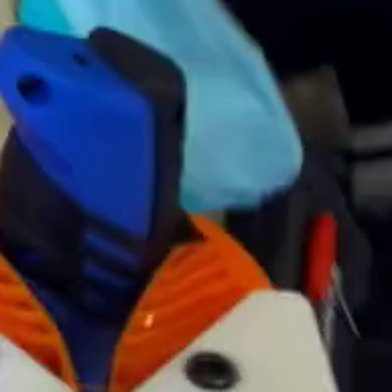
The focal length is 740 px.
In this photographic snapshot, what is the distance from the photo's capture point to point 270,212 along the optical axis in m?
0.568

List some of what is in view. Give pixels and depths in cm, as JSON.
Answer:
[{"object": "blue screwdriver", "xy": [84, 177], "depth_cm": 17.7}]

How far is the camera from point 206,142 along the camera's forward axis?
462 millimetres

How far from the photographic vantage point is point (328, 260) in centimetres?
56.1

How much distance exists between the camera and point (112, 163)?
176 mm

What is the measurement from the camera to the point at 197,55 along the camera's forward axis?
423 millimetres

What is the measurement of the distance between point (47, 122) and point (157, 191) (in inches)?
1.22

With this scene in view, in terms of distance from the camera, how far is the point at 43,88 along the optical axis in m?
0.172

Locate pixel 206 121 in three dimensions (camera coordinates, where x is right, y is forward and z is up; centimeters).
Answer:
(0.5, 45.2, 4.5)

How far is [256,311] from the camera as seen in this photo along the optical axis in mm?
168

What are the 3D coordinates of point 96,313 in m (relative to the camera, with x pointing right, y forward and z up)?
(-0.025, 0.186, -0.029)

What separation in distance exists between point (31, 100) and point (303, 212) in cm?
42.2

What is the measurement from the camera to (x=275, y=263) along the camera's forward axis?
536 millimetres
